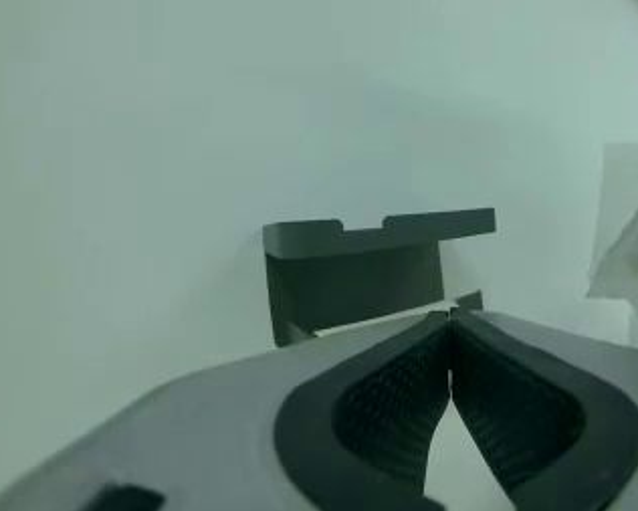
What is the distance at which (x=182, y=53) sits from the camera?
232 millimetres

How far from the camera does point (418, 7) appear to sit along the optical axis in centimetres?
28.9

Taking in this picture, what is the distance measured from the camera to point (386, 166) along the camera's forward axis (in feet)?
0.961

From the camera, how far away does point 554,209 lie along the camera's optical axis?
0.375 m

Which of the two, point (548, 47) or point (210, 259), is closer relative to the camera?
point (210, 259)

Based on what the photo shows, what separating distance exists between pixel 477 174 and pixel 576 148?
0.296 m

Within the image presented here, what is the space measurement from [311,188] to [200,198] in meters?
0.092

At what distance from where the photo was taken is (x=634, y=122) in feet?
1.680

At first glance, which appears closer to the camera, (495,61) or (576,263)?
(495,61)

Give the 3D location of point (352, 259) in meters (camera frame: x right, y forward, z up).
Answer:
(0.030, 0.287, -0.004)

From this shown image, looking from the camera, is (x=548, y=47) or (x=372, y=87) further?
(x=548, y=47)

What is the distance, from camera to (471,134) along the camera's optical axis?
0.321 meters

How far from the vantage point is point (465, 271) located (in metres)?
0.327

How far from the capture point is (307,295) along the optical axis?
0.279 m

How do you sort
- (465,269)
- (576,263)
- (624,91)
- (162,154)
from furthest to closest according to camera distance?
(624,91) > (576,263) > (465,269) > (162,154)

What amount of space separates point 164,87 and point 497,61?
430mm

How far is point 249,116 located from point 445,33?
0.279 m

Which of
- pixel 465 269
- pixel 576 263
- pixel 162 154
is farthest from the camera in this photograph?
pixel 576 263

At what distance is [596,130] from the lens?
0.428 m

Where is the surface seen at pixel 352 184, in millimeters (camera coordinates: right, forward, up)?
(29, 284, 65)

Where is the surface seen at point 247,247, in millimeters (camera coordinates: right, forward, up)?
(-58, 265, 6)

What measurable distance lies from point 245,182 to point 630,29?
1.563m

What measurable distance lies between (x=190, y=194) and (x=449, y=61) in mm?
329
